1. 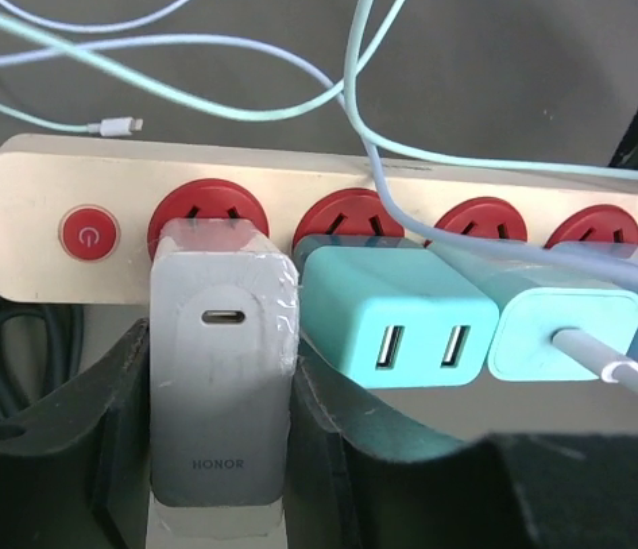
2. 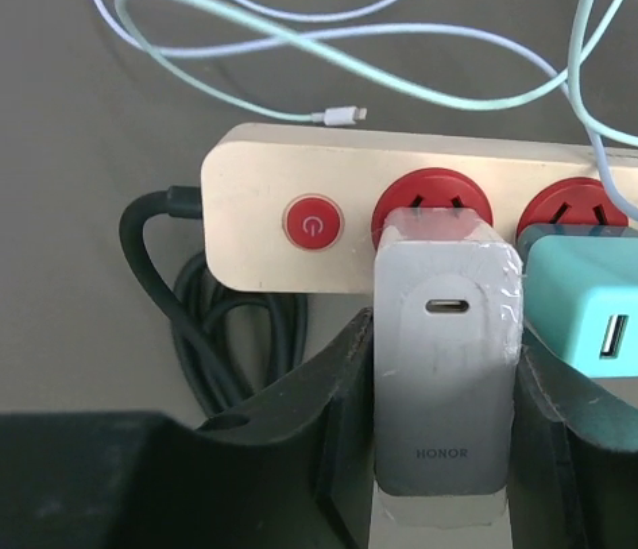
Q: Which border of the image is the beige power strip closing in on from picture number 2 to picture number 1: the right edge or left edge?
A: left edge
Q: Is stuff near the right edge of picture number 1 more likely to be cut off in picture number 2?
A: yes
